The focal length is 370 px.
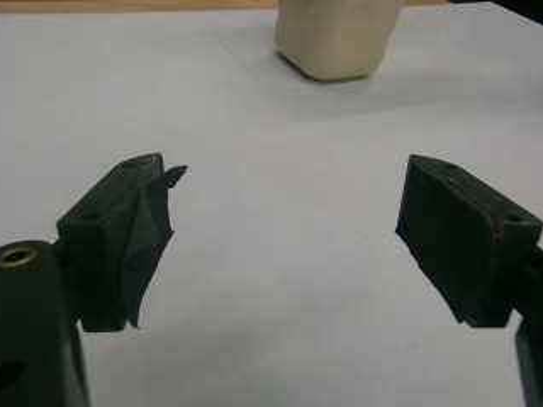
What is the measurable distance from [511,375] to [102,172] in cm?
21.9

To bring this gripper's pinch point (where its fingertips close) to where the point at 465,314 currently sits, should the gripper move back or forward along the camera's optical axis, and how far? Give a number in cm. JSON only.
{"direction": "back", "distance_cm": 2.3}

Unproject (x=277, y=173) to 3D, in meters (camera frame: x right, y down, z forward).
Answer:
(0.004, -0.018, 0.224)

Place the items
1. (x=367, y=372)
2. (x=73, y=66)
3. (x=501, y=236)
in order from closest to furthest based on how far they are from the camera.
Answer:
(x=501, y=236)
(x=367, y=372)
(x=73, y=66)

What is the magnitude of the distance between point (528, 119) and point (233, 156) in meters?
0.277

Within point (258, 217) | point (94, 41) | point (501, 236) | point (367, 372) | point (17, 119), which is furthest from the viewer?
point (94, 41)

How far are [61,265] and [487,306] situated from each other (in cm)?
9.1

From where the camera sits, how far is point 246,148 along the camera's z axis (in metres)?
0.237

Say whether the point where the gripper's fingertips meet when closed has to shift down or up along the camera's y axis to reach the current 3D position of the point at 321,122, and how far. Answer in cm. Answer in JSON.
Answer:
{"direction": "up", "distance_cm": 5.5}

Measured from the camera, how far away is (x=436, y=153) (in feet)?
0.881

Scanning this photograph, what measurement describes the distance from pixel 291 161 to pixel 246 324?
4.52 inches

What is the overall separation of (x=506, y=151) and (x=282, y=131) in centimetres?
17.6

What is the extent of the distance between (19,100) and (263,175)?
6.66 inches

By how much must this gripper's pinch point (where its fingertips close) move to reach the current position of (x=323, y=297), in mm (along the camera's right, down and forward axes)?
(20, 47, 59)

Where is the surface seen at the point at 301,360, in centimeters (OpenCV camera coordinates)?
(1.2, 6.2, 14.5)

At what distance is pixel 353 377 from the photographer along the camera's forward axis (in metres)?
0.143

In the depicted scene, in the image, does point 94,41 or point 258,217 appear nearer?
point 258,217

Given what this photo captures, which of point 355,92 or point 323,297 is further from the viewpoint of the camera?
point 355,92

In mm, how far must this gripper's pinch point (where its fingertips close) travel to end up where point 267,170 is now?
118

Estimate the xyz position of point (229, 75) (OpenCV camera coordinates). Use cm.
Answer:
(-3.5, -10.6, 30.5)

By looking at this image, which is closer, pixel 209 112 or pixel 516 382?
pixel 516 382

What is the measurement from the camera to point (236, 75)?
12.06 inches

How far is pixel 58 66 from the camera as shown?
27.4 cm

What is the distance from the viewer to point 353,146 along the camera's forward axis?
25.8 centimetres

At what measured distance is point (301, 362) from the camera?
5.68 inches

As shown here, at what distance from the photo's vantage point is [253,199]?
205 mm

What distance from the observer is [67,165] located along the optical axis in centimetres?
20.2
